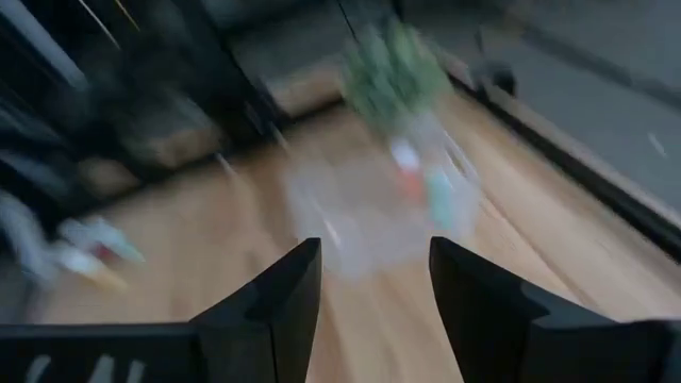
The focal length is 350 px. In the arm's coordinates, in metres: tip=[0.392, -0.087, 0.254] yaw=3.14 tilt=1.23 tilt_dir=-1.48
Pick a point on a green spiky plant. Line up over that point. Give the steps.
Green spiky plant: at (394, 75)
Going straight down, the gripper lands: below the picture
Error right in the picture ≈ 0.023 m
Error up in the picture ≈ 0.374 m
Picture right, in the arm's axes = (cos(yaw), sin(yaw)) = (cos(3.14), sin(3.14)) = (-1.000, 0.002)
Picture up, in the arm's axes = (-sin(yaw), cos(yaw)) = (-0.002, -1.000)
Move = error right * picture right + error up * picture up = 0.023 * (-1.000, 0.002) + 0.374 * (-0.002, -1.000) = (-0.024, -0.374) m
New position = tip + move = (0.392, -0.087) + (-0.024, -0.374) = (0.368, -0.461) m
Distance to move = sqrt((-0.024)^2 + (-0.374)^2) = 0.375 m
Lined up to begin with (within 0.02 m)? 0.375 >= 0.02, so no
